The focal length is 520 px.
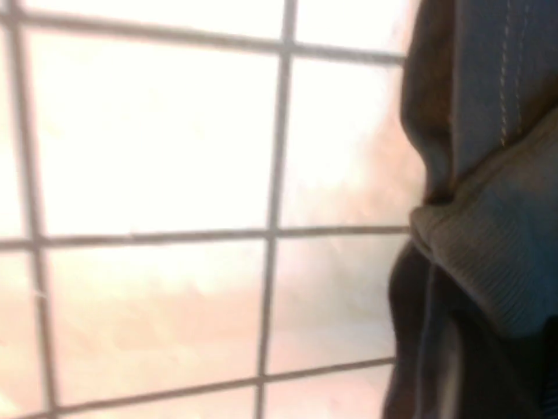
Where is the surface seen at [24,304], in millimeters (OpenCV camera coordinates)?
(-49, 18, 106)

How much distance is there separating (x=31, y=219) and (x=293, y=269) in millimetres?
55

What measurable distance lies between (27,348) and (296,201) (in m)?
0.062

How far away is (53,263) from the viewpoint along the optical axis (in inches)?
4.13

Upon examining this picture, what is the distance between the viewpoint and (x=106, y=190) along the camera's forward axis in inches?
4.06

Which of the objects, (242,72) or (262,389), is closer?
(242,72)

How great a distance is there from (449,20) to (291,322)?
0.076 meters

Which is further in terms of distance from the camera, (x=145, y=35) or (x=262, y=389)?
(x=262, y=389)

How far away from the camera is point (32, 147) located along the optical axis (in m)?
0.097

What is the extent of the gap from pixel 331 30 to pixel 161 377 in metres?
0.084

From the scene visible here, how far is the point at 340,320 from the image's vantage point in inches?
5.21

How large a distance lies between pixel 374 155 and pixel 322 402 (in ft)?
0.225

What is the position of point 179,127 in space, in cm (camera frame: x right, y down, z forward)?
(-1.9, -1.6, 10.3)

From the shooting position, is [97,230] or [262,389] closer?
[97,230]

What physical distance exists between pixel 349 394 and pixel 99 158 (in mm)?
90

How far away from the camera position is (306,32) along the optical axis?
0.104 metres

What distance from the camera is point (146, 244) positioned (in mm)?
109

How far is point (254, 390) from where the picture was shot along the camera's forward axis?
13.1cm

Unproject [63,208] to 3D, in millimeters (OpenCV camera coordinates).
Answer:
(-40, 0, 102)

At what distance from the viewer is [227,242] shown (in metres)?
0.115

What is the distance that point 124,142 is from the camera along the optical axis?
0.332 ft
